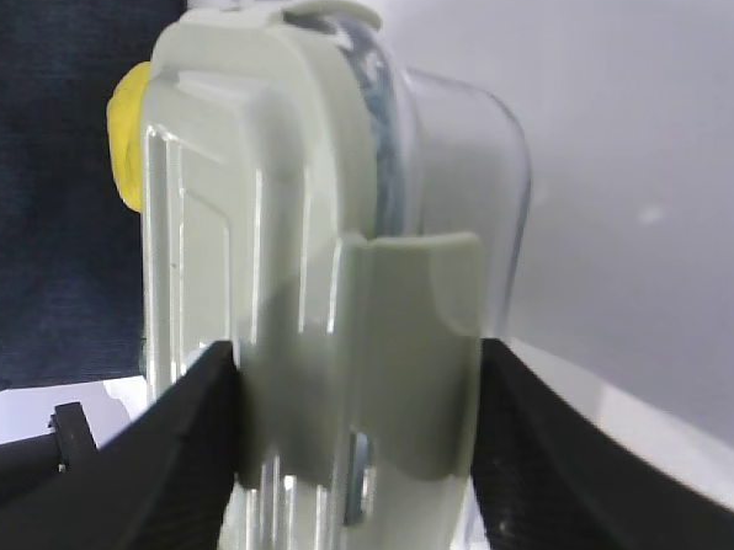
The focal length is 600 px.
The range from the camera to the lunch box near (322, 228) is 9.1 centimeters.
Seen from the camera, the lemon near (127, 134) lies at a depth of 24.9 centimeters.
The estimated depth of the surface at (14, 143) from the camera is 25.9 centimeters.
